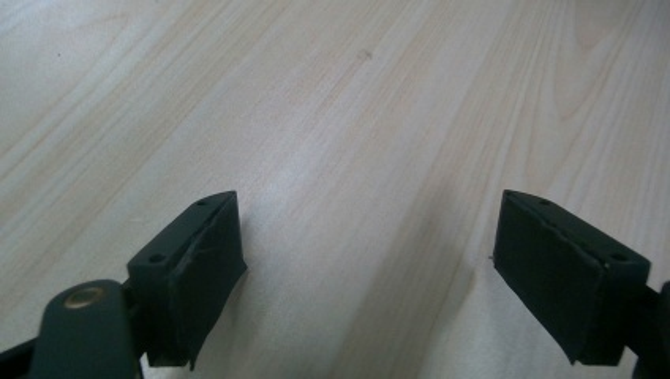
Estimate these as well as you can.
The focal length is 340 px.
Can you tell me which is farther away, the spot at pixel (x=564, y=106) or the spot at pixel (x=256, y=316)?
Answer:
spot at pixel (x=564, y=106)
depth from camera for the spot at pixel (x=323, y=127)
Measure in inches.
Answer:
4.9
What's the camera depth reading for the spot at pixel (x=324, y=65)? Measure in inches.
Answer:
5.3
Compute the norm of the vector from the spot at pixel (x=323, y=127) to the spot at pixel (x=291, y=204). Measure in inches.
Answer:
1.3
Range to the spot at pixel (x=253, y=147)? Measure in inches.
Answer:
4.7
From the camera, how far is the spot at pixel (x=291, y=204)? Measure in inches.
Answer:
4.5
